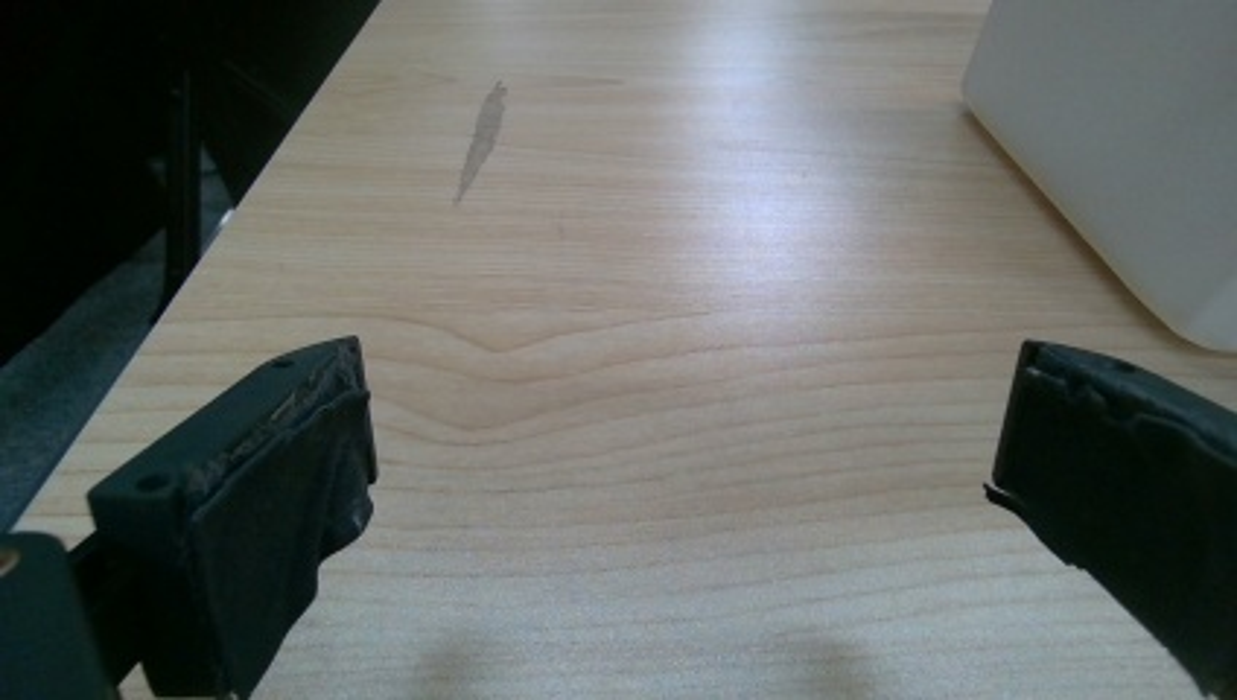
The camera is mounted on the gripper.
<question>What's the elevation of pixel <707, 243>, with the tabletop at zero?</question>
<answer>roughly 0.0 inches</answer>
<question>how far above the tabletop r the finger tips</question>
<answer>roughly 1.3 inches</answer>
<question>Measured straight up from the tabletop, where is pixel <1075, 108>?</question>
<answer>roughly 1.4 inches</answer>
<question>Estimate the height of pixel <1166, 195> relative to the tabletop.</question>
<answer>roughly 1.3 inches</answer>
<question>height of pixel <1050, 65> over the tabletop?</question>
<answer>roughly 1.6 inches</answer>
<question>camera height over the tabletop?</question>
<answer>roughly 4.7 inches</answer>
